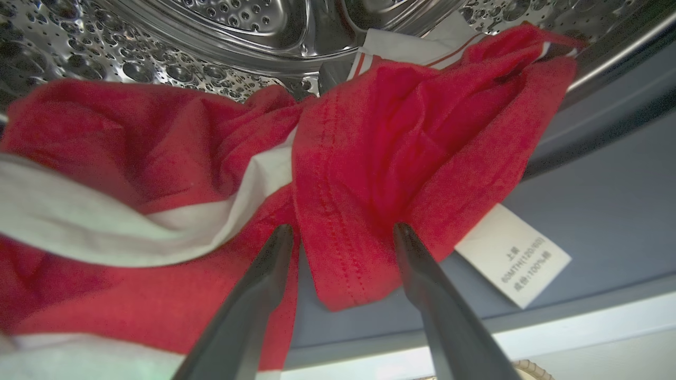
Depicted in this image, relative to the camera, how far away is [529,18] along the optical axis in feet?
0.82

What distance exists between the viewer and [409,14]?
27.5cm

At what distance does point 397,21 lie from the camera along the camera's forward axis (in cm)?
28.0
